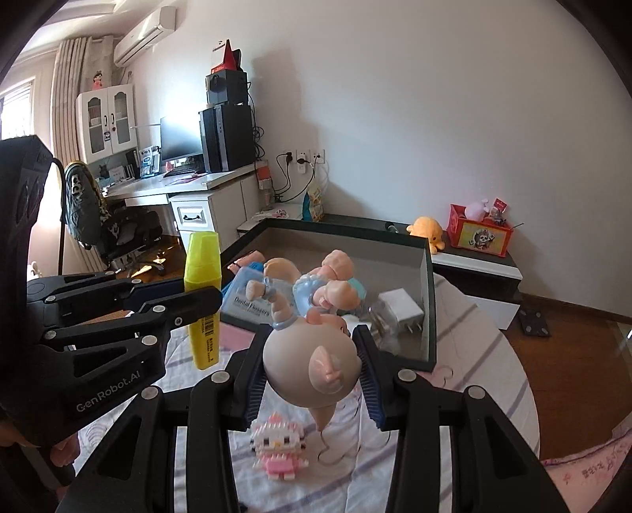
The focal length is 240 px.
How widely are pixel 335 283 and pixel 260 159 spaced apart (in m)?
1.50

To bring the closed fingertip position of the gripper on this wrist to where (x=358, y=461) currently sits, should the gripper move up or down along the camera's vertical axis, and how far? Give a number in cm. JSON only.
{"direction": "down", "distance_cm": 11.8}

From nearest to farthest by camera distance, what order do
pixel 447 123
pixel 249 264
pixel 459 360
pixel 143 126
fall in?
pixel 459 360 < pixel 249 264 < pixel 447 123 < pixel 143 126

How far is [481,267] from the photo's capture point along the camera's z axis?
2.983 ft

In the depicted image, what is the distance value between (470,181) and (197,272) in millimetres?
1374

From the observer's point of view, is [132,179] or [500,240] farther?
[132,179]

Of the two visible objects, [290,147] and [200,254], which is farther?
[290,147]

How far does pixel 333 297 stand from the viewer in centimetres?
10.1

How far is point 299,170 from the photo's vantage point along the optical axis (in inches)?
52.51

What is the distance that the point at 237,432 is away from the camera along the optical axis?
173 millimetres

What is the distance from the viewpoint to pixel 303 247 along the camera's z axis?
16.61 inches

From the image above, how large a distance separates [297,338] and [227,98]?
1.35 meters

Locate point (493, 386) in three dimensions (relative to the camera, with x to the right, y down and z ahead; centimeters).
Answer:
(19.2, 12.3, 18.1)

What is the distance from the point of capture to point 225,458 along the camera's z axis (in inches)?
1.74

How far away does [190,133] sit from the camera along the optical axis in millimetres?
1265

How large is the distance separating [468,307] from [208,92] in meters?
1.42

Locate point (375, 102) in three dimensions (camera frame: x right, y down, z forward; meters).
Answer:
(0.330, -0.870, 1.006)

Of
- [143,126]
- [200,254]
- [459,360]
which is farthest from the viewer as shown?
[143,126]

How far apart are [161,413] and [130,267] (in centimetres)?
204.5

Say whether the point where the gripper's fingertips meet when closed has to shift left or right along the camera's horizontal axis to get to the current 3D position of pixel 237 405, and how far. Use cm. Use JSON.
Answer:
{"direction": "left", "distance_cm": 2.4}

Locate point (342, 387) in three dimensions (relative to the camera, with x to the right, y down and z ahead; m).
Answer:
(0.011, 0.043, 0.082)

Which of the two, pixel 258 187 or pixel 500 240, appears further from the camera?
pixel 258 187

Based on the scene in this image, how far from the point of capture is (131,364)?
2.53 inches

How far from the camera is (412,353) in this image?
9.01 inches

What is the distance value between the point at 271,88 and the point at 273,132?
292 mm

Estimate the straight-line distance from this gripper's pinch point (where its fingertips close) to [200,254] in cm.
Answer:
8.2

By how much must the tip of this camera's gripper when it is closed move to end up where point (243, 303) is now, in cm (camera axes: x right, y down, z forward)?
(-6.8, -0.4, 10.4)
